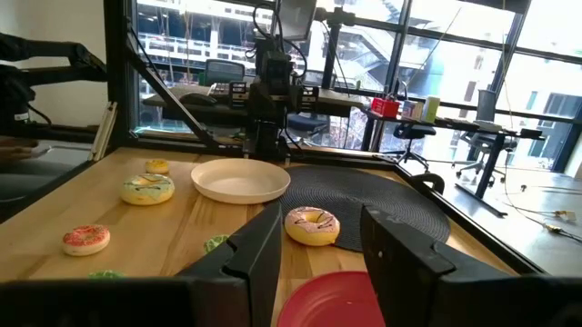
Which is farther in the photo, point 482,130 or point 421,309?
point 482,130

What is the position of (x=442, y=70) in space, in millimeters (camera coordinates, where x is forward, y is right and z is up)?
(3444, 1732, 1100)

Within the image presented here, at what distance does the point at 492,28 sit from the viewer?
332.9 cm

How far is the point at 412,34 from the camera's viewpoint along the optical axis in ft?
10.795

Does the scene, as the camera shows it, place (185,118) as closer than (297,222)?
No

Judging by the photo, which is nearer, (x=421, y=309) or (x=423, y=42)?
(x=421, y=309)

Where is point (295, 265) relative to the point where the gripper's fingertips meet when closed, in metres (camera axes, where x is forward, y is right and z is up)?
(0.266, -0.011, -0.111)

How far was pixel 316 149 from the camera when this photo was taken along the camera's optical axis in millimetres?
838

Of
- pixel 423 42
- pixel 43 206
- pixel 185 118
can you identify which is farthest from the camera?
pixel 423 42

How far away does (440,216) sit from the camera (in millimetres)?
570

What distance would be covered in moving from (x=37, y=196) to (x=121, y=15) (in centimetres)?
40.6

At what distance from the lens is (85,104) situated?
2643mm

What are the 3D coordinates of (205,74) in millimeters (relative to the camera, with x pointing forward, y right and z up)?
(3221, -977, 975)

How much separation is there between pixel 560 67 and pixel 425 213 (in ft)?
14.275

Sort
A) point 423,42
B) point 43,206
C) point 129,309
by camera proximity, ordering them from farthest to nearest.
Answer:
point 423,42 → point 43,206 → point 129,309

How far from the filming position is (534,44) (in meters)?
3.418

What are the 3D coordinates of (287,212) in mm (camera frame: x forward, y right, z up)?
(507, -12, -83)

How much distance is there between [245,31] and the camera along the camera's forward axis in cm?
317.2

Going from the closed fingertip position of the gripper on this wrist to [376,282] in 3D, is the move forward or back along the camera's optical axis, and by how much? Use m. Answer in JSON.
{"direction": "back", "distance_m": 0.021}

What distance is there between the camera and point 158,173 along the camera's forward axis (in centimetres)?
58.0

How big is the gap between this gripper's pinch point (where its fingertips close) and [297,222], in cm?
32.4

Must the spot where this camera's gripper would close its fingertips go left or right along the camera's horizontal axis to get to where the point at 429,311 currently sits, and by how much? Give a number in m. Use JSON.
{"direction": "right", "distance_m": 0.017}

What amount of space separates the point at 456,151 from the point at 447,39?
1325 millimetres

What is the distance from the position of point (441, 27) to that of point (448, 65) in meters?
0.437

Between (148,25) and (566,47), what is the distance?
477.4cm

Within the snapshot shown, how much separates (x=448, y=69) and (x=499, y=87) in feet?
2.189

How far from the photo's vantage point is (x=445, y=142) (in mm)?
3593
